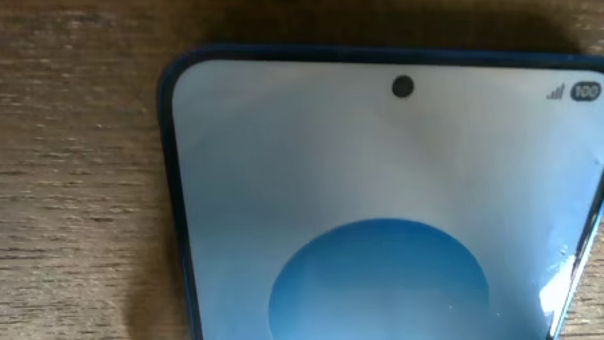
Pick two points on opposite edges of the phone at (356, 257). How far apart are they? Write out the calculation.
Real span: about 7.8 cm
Endpoints: (182, 257), (585, 257)
Span in the image = 585 - 182 = 403 px
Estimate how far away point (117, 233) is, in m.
0.089
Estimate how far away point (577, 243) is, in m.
0.083
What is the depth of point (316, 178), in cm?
7.5
